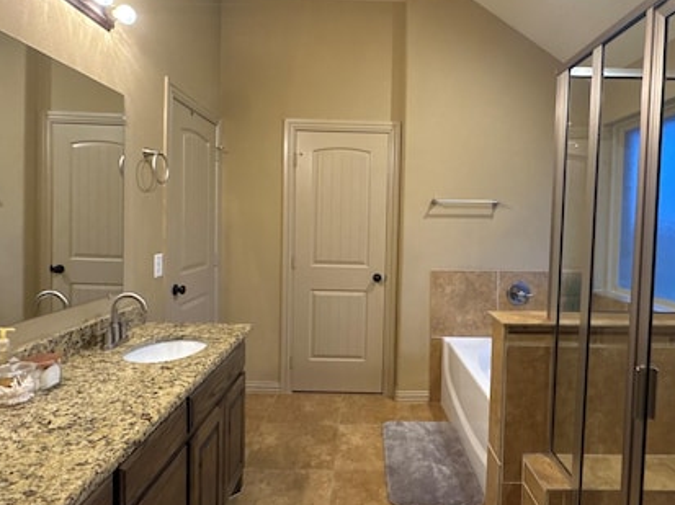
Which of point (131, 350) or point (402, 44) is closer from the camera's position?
point (131, 350)

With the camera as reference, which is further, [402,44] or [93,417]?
[402,44]

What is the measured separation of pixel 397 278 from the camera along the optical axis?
3338 mm

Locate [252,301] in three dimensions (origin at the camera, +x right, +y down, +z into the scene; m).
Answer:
(-0.66, 0.38, 3.48)

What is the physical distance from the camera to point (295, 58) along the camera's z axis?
3286 millimetres

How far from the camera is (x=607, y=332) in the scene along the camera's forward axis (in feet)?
4.26

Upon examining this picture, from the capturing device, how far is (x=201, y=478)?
1.64m

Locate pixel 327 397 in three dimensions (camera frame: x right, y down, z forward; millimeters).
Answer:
(-58, 1132, 3397)

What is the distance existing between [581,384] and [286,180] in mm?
2513

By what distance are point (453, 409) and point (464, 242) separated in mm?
1198

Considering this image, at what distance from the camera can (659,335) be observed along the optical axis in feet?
4.06

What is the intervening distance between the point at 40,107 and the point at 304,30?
227 cm

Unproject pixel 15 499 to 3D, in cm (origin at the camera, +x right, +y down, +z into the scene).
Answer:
(-59, 46, 85)

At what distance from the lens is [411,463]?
247 cm

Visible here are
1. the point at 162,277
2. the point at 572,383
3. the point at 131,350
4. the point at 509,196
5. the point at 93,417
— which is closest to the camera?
the point at 93,417

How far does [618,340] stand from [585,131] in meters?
0.73

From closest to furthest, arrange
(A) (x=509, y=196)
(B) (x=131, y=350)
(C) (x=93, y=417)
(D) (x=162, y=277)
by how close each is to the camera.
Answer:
(C) (x=93, y=417), (B) (x=131, y=350), (D) (x=162, y=277), (A) (x=509, y=196)

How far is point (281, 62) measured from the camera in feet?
10.8

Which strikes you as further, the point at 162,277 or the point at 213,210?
the point at 213,210

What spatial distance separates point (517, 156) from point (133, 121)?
2571 mm

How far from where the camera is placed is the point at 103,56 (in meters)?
1.86

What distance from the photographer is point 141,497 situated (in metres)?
1.22

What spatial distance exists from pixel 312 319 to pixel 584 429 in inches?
91.4
